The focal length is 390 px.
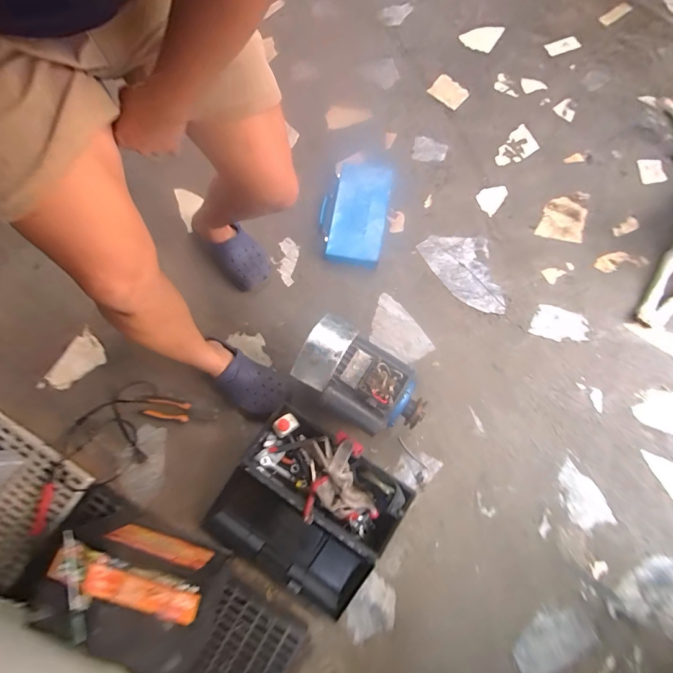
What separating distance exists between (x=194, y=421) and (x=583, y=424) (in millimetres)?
1023

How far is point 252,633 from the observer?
0.878 m

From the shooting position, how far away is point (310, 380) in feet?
2.878

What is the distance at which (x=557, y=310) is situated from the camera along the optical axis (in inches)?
42.83

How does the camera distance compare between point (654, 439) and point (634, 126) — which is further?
point (634, 126)

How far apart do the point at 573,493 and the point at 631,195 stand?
923 mm

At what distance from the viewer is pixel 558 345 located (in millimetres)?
1066

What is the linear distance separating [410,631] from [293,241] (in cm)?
103.7

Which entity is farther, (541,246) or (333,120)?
(333,120)

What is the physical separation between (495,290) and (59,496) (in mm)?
1233

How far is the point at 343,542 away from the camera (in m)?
0.882

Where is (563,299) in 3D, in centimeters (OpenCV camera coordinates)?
(64.3, -10.5, 110.3)

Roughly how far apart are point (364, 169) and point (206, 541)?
1103 mm

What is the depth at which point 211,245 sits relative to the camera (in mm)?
1141

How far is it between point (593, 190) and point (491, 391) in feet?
2.391

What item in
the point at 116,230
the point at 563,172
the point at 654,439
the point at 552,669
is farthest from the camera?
the point at 563,172

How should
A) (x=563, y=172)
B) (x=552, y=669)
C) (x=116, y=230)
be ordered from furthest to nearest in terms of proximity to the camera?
(x=563, y=172) → (x=552, y=669) → (x=116, y=230)

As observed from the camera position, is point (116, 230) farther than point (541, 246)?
No

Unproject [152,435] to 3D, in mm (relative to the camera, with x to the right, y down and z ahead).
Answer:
(-467, 251, 989)

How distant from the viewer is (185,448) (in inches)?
39.23

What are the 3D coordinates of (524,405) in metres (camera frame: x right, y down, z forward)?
(0.500, 0.184, 1.033)

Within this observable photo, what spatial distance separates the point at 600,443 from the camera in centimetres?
100.4

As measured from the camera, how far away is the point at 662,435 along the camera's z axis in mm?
1012
